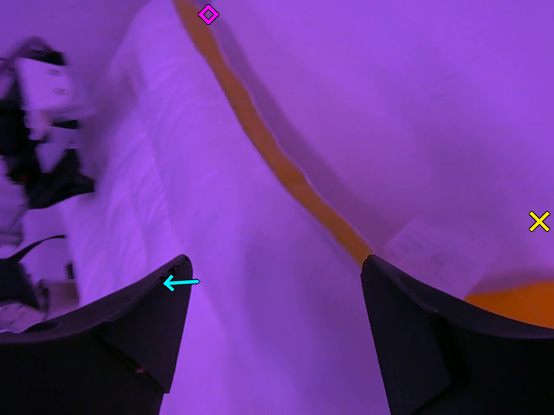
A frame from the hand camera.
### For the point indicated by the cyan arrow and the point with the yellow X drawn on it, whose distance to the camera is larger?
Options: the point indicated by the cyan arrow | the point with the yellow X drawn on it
the point with the yellow X drawn on it

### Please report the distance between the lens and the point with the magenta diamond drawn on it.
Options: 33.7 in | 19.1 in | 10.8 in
19.1 in

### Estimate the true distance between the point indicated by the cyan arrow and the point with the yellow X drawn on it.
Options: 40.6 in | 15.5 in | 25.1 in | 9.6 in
9.6 in

